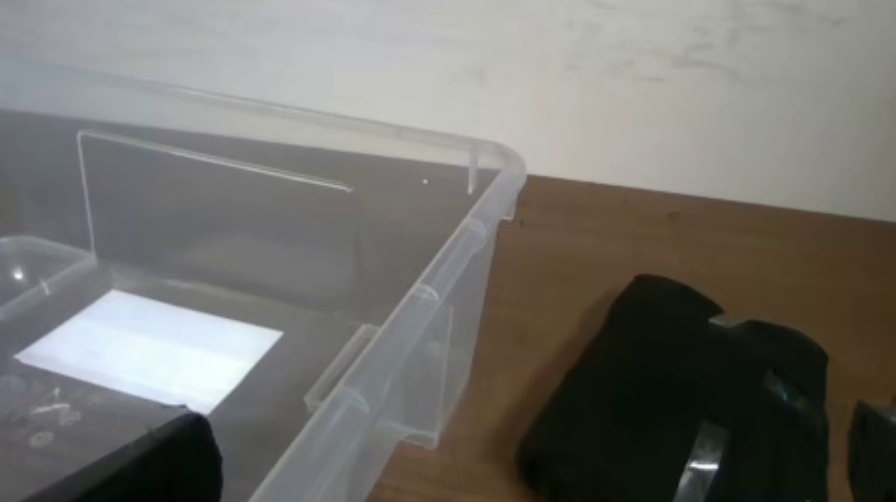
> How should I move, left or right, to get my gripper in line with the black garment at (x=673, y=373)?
right
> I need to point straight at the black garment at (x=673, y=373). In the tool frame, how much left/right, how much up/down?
3.2 inches right, then 4.8 inches down
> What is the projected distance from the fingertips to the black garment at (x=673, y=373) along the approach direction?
~6.8 inches
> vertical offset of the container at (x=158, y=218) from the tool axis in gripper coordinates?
3.7 inches down
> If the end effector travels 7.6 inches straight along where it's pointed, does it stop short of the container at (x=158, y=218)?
yes
